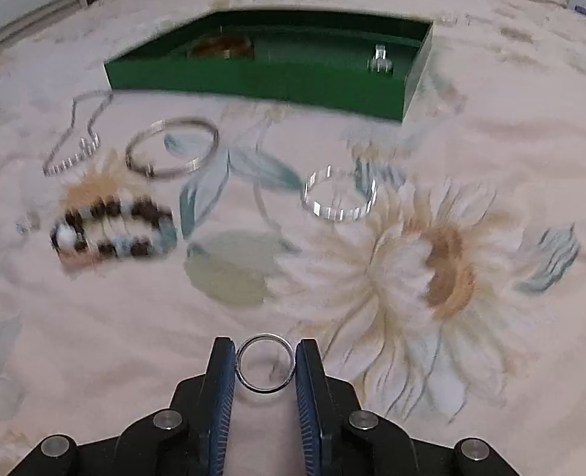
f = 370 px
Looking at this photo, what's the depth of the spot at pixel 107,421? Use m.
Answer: Looks like 0.118 m.
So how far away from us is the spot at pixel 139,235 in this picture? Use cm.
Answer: About 18.7 cm.
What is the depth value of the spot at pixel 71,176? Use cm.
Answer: Depth: 23.5 cm.
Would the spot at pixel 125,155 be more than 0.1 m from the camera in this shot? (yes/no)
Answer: Yes
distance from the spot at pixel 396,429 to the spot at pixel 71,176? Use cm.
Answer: That's roughly 26.2 cm.
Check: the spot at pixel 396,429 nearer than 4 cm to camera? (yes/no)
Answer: No
